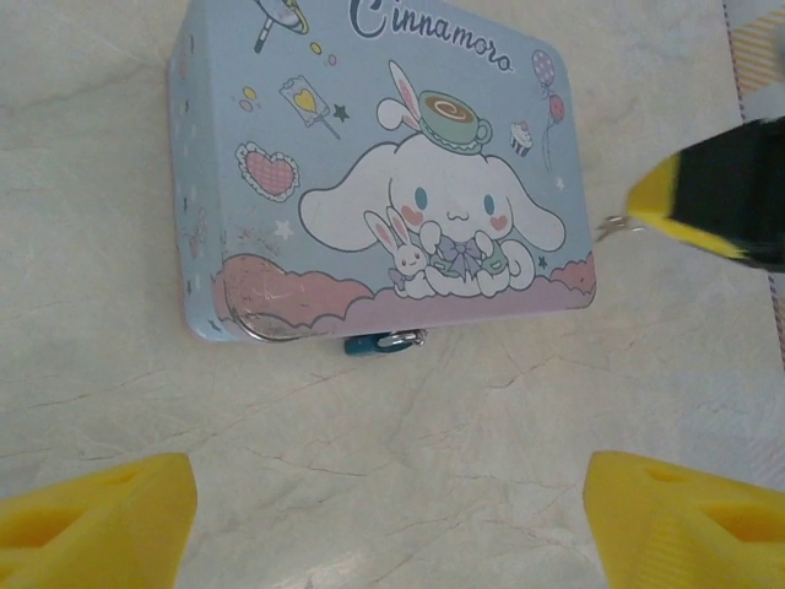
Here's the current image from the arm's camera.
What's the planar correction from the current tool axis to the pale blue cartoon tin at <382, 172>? The gripper should go 0.002m to the left and 0.038m up.
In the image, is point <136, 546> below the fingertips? Yes.
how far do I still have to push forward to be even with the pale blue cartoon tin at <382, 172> About 0.099m, forward only.
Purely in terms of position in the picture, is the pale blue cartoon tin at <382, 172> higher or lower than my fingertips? In the picture, the pale blue cartoon tin at <382, 172> appears higher than the fingertips.
